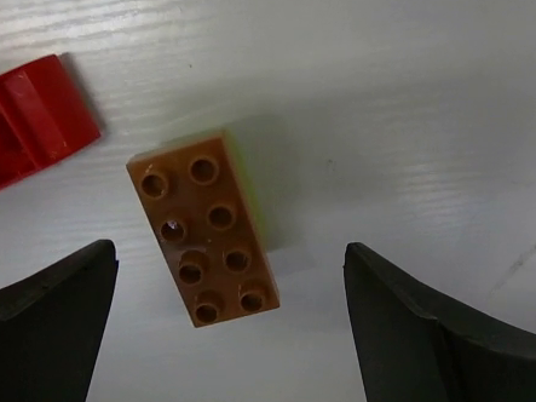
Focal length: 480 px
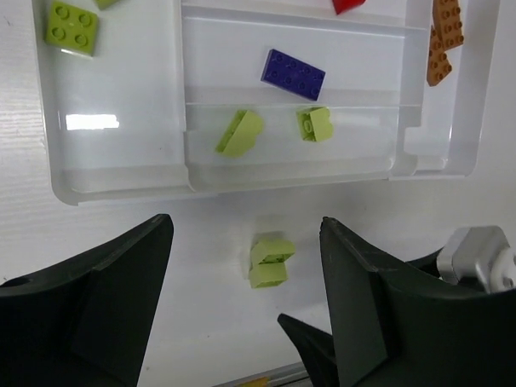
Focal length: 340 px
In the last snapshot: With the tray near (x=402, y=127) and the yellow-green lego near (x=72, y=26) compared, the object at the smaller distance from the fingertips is the yellow-green lego.
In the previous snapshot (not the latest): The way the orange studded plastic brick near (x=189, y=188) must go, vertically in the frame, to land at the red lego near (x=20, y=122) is up.
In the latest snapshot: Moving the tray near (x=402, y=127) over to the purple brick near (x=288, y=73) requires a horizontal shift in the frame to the left.
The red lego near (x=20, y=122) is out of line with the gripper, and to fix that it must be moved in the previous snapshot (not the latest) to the right.
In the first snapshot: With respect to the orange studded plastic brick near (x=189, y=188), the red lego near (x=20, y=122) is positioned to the left in the frame.
